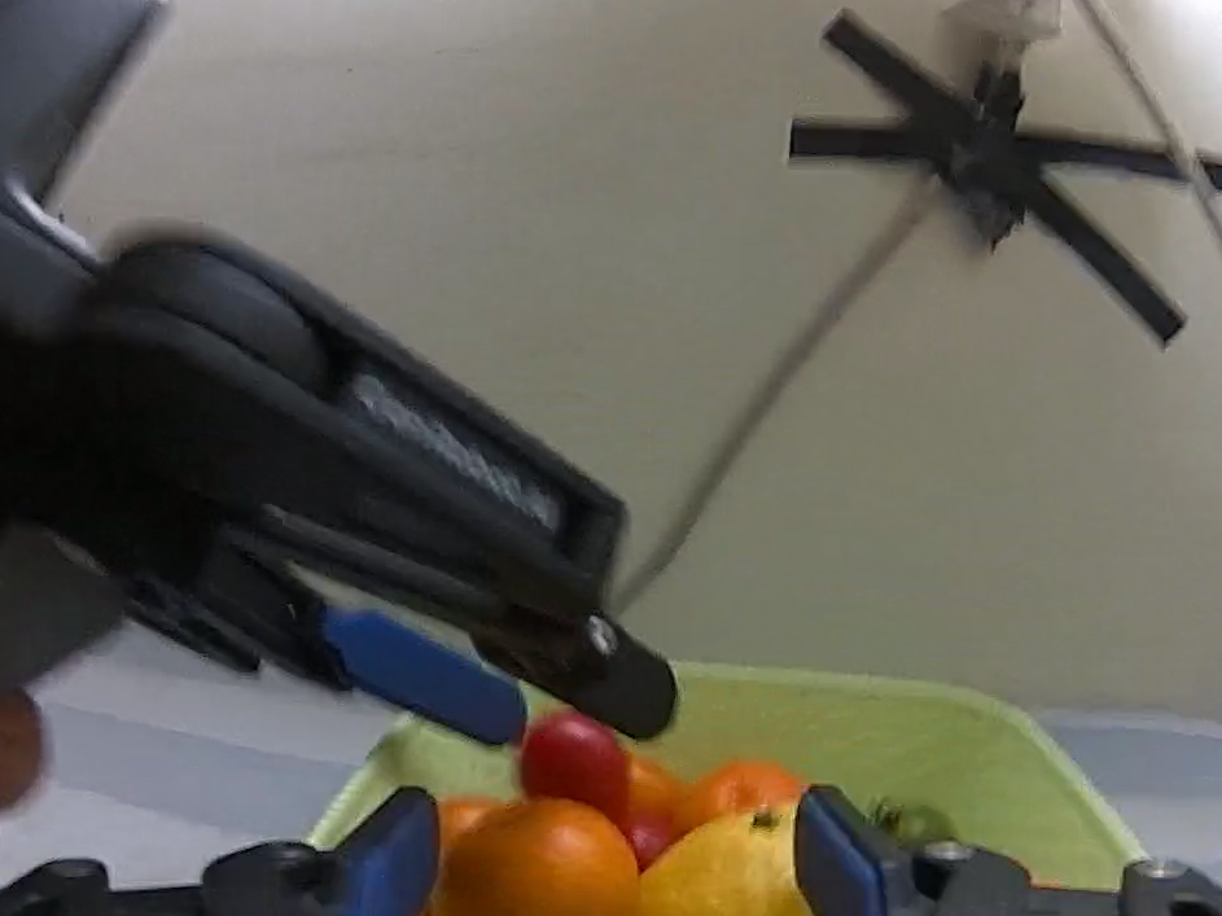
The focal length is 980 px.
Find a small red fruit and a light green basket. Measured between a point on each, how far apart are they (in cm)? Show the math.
Small red fruit: at (573, 755), depth ≈ 23.4 cm
Light green basket: at (969, 755), depth ≈ 27.2 cm
Difference in the image plane ≈ 11.5 cm
Depth difference = 27.2 - 23.4 = 3.8 cm
Distance = √(difference in the image plane² + depth difference²) = √(11.5² + 3.8²) = 12.1 cm
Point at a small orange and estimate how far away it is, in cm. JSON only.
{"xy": [538, 890], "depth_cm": 16.2}
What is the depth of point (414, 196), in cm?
41.1
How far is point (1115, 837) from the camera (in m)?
0.189
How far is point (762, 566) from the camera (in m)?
0.432
